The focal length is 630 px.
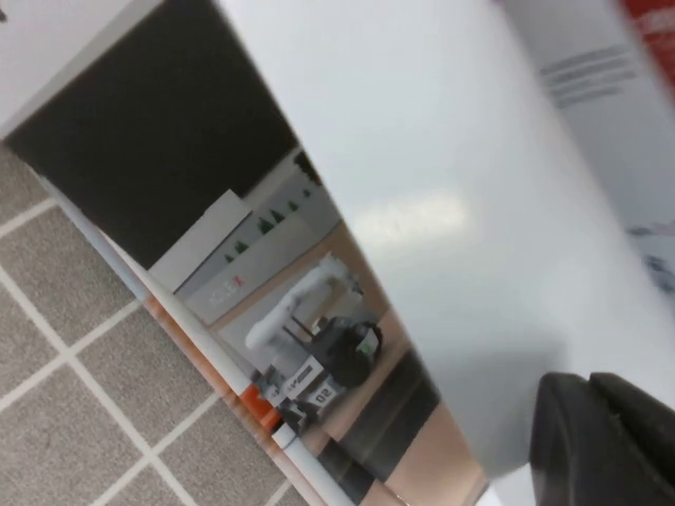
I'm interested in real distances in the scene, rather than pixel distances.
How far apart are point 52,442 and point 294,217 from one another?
10.8cm

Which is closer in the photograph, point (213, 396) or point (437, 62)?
point (437, 62)

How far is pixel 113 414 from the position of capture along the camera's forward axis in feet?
0.635

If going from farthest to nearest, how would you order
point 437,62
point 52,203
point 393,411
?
point 393,411 > point 52,203 > point 437,62

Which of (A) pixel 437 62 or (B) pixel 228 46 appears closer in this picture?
(A) pixel 437 62

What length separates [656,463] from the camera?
85mm

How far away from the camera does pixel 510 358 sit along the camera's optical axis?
0.124 m

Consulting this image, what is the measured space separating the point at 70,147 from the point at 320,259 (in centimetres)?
9.3

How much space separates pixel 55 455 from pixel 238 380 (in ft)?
0.186

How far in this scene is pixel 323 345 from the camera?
0.752 feet

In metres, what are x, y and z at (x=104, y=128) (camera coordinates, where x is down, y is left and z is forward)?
(-0.043, 0.074, 0.207)

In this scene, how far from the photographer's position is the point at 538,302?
0.129m

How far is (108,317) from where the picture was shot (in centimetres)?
19.8

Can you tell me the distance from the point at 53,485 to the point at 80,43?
138mm

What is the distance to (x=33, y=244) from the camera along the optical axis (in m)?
0.188

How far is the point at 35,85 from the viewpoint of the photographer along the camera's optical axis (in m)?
0.197

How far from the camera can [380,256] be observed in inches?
4.52

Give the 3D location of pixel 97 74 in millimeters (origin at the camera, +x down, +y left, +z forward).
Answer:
(-61, 77, 210)

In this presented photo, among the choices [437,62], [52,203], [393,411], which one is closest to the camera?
[437,62]

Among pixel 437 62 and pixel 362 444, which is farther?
pixel 362 444

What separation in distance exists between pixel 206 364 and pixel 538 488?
4.84 inches

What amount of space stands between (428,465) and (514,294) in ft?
0.430

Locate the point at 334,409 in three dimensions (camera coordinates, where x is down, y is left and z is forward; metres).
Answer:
(0.052, 0.000, 0.224)
